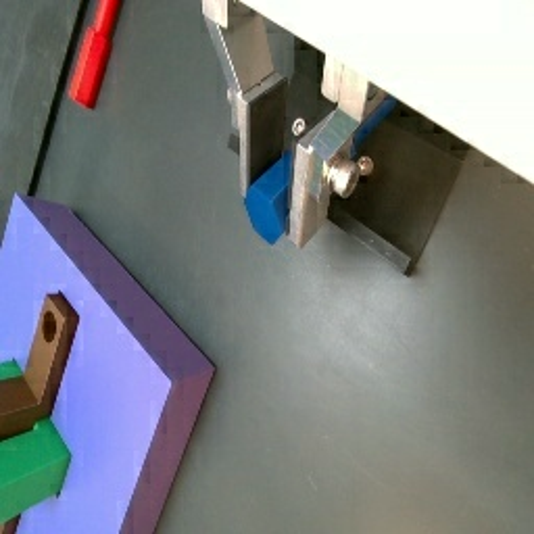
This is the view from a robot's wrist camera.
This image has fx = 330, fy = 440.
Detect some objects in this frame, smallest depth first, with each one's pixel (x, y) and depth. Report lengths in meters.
- purple board: [134, 386]; 0.229 m
- green block: [34, 466]; 0.239 m
- brown bracket: [28, 399]; 0.260 m
- red screwdriver: [84, 88]; 0.330 m

